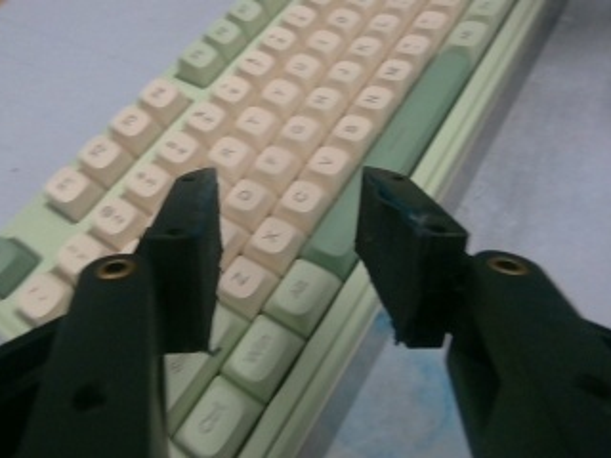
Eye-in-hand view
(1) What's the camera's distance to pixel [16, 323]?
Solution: 5.4 in
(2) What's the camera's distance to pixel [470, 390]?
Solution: 3.0 in
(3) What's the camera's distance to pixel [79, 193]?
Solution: 6.1 in
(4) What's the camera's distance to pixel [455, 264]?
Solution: 3.2 in
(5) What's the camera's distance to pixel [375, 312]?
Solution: 6.0 in
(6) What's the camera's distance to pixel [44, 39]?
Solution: 11.2 in
